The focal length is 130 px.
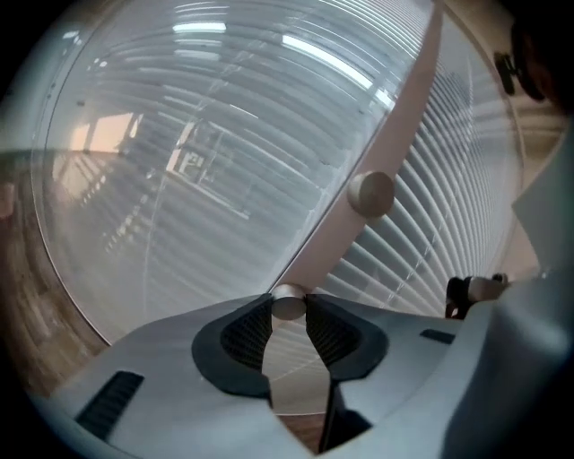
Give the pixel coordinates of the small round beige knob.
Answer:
(287, 304)

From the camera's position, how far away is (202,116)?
0.317 feet

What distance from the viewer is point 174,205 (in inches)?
4.71

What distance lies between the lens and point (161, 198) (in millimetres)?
107

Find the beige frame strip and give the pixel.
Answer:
[399, 126]
